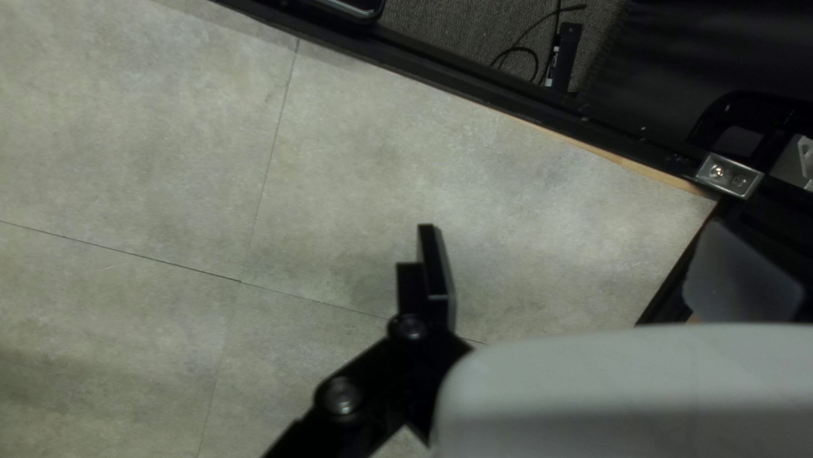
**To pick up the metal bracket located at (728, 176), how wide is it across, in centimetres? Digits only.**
2.1

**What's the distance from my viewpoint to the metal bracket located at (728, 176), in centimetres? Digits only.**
30.3

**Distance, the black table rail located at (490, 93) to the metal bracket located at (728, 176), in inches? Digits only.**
6.7

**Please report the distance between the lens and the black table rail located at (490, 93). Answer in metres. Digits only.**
0.277

